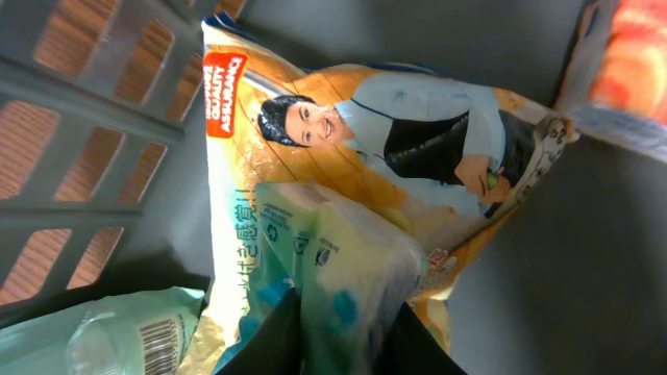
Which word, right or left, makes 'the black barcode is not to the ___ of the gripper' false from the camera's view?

left

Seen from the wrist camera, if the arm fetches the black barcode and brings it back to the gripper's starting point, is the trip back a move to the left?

no

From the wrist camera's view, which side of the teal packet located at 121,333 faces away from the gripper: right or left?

left

